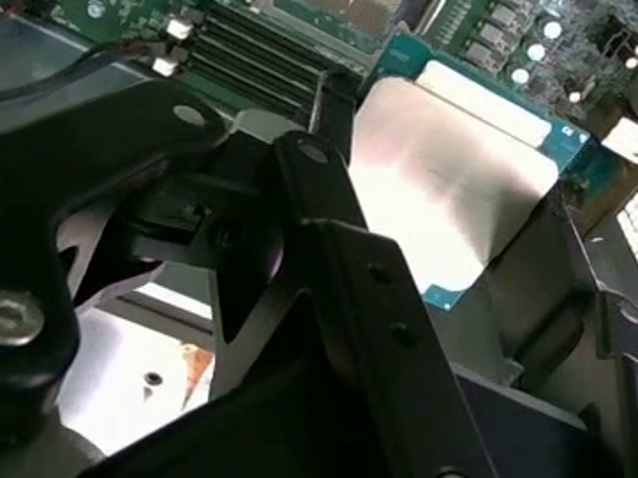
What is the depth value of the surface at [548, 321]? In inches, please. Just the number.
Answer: 5.0
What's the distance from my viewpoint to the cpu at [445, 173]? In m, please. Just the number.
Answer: 0.142
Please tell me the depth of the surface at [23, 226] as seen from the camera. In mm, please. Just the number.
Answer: 78
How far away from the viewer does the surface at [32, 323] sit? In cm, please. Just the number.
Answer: 6.8
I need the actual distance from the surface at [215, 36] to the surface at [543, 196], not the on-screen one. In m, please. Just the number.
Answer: 0.227
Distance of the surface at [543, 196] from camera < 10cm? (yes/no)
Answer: No.
